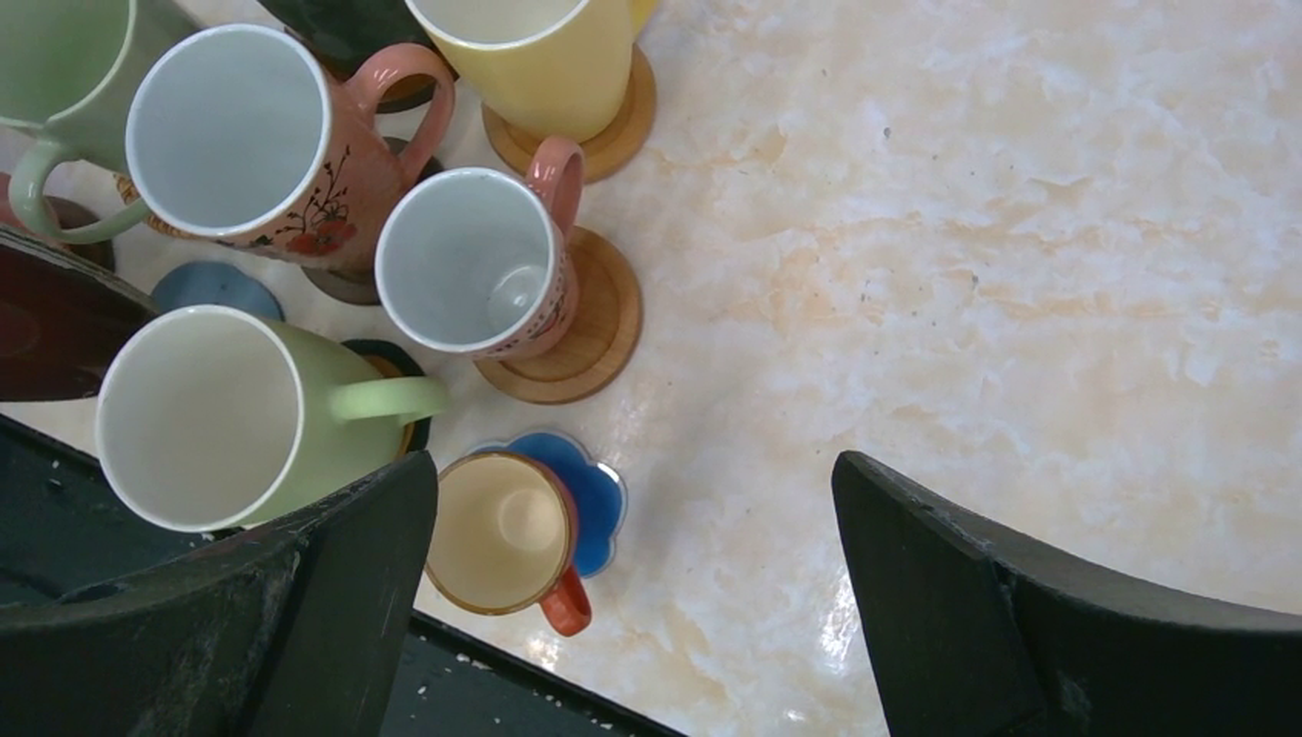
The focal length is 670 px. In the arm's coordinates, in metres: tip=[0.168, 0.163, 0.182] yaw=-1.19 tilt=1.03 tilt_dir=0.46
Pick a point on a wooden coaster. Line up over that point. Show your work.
Wooden coaster: pixel (558, 376)
Spot straight below the gripper: (682, 473)
Error right in the image ≈ -0.059 m
Error up in the image ≈ 0.045 m
Image right, in the arm's axes = (cos(yaw), sin(yaw)) = (cos(-1.19), sin(-1.19)) = (0.372, -0.928)
Image up, in the arm's axes = (-sin(yaw), cos(yaw)) = (0.928, 0.372)
Move = error right × image right + error up × image up = -0.059 × (0.372, -0.928) + 0.045 × (0.928, 0.372) = (0.020, 0.071) m
Target = tip + move = (0.168, 0.163) + (0.020, 0.071) = (0.188, 0.234) m
Distance to move = √(0.020² + 0.071²) = 0.074 m
Lined up to begin with (within 0.02 m)? 0.074 ≥ 0.02, so no
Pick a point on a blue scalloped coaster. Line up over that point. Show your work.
Blue scalloped coaster: pixel (594, 484)
Spot straight below the gripper: (682, 473)
Error right in the image ≈ -0.042 m
Error up in the image ≈ -0.006 m
Image right, in the arm's axes = (cos(yaw), sin(yaw)) = (cos(-1.19), sin(-1.19)) = (0.372, -0.928)
Image up, in the arm's axes = (-sin(yaw), cos(yaw)) = (0.928, 0.372)
Move = error right × image right + error up × image up = -0.042 × (0.372, -0.928) + (-0.006) × (0.928, 0.372) = (-0.021, 0.037) m
Target = tip + move = (0.168, 0.163) + (-0.021, 0.037) = (0.147, 0.200) m
Distance to move = √((-0.021)² + 0.037²) = 0.043 m
Lined up to begin with (within 0.02 m)? 0.043 ≥ 0.02, so no
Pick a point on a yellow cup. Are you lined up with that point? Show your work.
Yellow cup: pixel (539, 52)
Spot straight below the gripper: (682, 473)
Error right in the image ≈ -0.045 m
Error up in the image ≈ 0.148 m
Image right, in the arm's axes = (cos(yaw), sin(yaw)) = (cos(-1.19), sin(-1.19)) = (0.372, -0.928)
Image up, in the arm's axes = (-sin(yaw), cos(yaw)) = (0.928, 0.372)
Move = error right × image right + error up × image up = -0.045 × (0.372, -0.928) + 0.148 × (0.928, 0.372) = (0.121, 0.097) m
Target = tip + move = (0.168, 0.163) + (0.121, 0.097) = (0.289, 0.260) m
Distance to move = √(0.121² + 0.097²) = 0.155 m
Lined up (within 0.02 m)? 0.155 ≥ 0.02, so no
